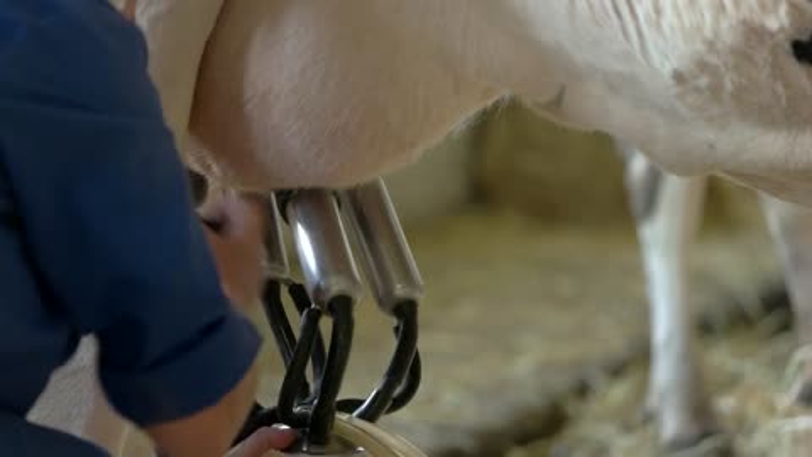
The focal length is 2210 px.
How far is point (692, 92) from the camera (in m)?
2.521
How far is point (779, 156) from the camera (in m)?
2.539
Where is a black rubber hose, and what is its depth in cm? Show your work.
Pixel: (332, 371)
Edge pixels: (318, 444), (345, 297)
Span in pixels = sqrt((345 - 318)^2 + (444 - 297)^2) = 149 px
Real span: about 17.0 cm
Distance from the camera = focal length * real span / span in pixels = 2210 * 17.0 / 149 = 252.1 cm
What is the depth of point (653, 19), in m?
2.508
